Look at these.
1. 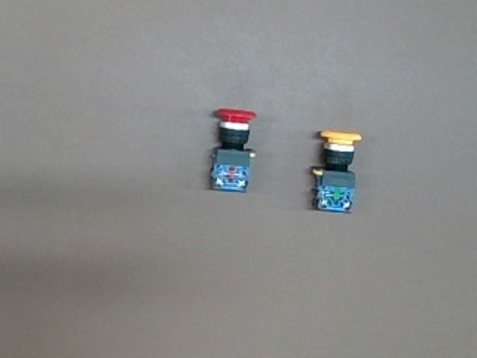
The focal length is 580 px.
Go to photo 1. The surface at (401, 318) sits 60.8 cm from the camera.
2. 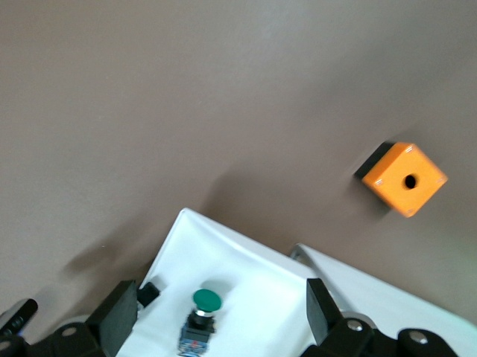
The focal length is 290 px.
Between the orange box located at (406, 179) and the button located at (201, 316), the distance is 32.8 cm.
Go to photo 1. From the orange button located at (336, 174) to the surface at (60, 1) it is 31.1 cm.
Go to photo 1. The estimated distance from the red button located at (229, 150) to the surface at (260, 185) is 5.7 cm.
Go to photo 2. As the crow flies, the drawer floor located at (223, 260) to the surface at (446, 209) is 37.5 cm.
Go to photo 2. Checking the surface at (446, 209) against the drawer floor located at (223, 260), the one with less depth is the drawer floor located at (223, 260).
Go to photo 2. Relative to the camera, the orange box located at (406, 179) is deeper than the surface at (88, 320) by 28.1 cm.
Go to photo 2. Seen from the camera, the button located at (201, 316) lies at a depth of 35.3 cm.
